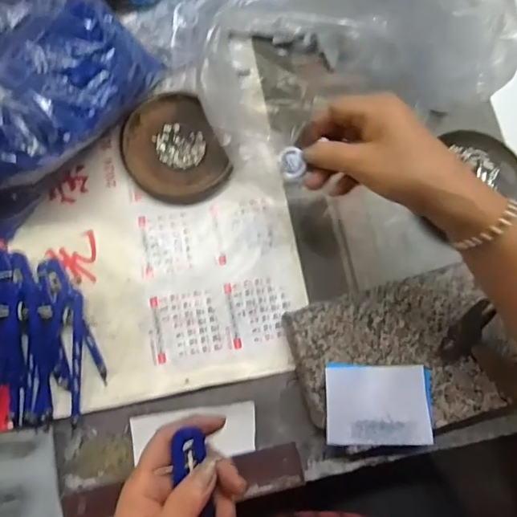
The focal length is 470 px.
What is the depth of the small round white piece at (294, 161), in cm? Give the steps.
Edge pixels: (292, 146), (292, 181)
Actual span ≈ 2.8 cm
Span in pixels = 181 - 146 = 35 px
Depth = focal length * actual span / span in pixels = 470 * 2.8 / 35 = 37.6 cm
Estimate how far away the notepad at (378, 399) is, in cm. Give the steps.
Edge pixels: (325, 403), (431, 403)
Actual span ≈ 9.1 cm
Span in pixels = 431 - 325 = 106 px
Depth = focal length * actual span / span in pixels = 470 * 9.1 / 106 = 40.3 cm
